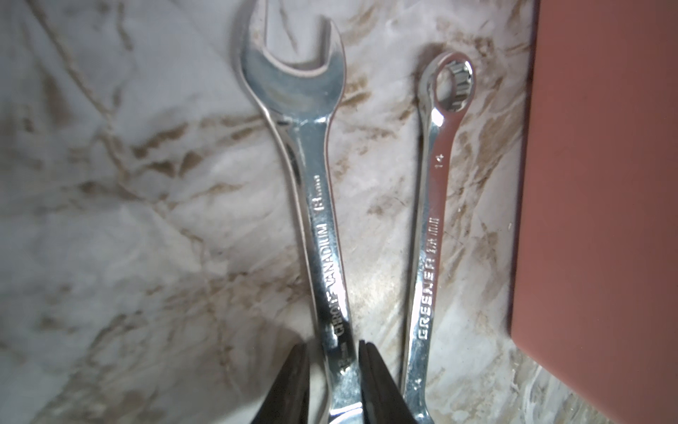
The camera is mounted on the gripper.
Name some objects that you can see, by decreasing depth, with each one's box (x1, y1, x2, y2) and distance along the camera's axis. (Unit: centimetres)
1. silver wrench: [401, 53, 475, 424]; 9.8 cm
2. silver wrench: [239, 0, 363, 424]; 8.0 cm

